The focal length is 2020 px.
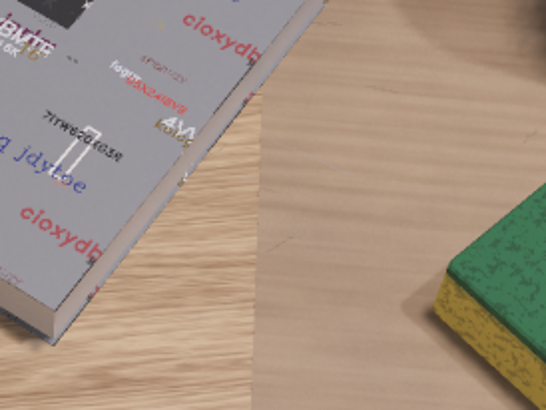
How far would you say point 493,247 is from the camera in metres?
0.70

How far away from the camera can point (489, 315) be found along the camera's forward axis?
698 millimetres

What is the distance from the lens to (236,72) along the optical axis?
0.74m

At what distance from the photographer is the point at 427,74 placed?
2.566 ft
